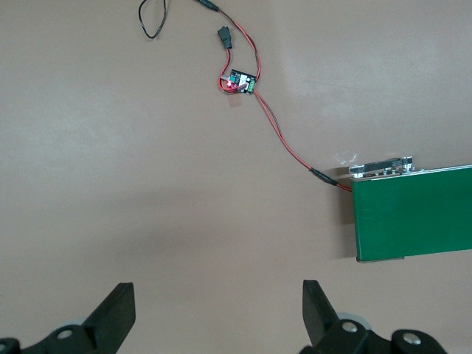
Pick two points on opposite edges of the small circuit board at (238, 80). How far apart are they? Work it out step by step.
Real size ~ 4.9 cm
Edges: (229, 78), (254, 86)
Apparent size = sqrt((254 - 229)**2 + (86 - 78)**2) = 26 px
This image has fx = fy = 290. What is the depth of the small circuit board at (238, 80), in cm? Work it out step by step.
Distance = focal length * real size / apparent size = 290 * 4.9 / 26 = 54.7 cm
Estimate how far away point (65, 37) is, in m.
0.546
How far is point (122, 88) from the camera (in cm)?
55.7
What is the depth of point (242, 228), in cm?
59.0
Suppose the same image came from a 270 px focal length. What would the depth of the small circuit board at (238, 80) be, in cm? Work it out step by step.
Distance = focal length * real size / apparent size = 270 * 4.9 / 26 = 50.9 cm
